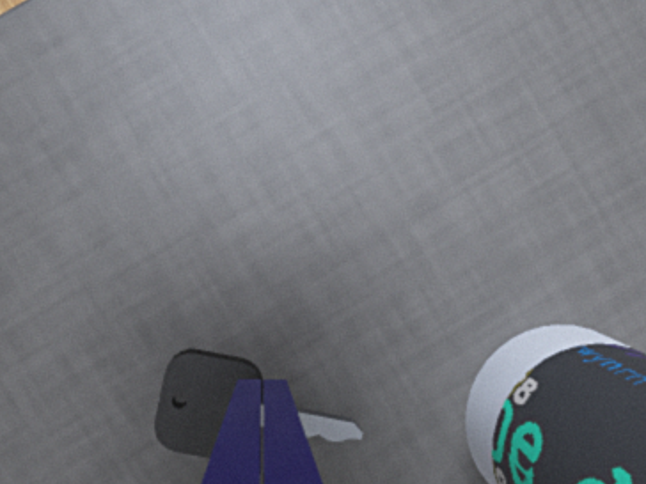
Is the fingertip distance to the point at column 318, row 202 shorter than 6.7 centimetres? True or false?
true
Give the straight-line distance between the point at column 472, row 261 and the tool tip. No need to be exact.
About 7 centimetres straight-line.
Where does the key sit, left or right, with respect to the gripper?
That's left.
